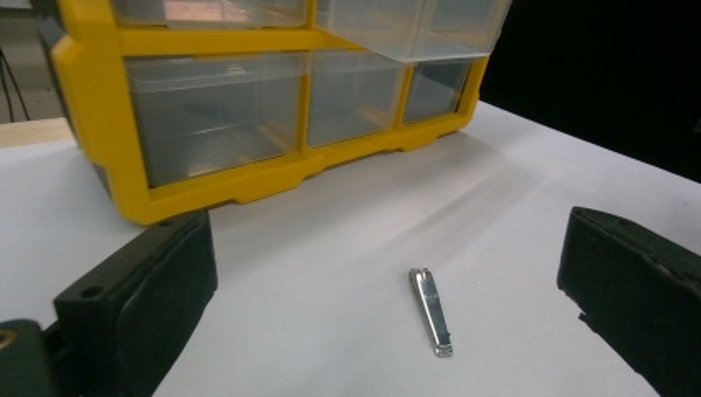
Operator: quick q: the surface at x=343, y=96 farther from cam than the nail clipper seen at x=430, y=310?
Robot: Yes.
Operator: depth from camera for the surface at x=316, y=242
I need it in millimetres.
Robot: 253 mm.
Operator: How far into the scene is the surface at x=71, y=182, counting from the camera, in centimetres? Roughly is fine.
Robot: 27 cm.
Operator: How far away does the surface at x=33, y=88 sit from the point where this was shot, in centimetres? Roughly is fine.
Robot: 103 cm.
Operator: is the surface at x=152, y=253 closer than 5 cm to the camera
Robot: No.
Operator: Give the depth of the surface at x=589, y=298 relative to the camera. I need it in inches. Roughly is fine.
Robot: 3 in.
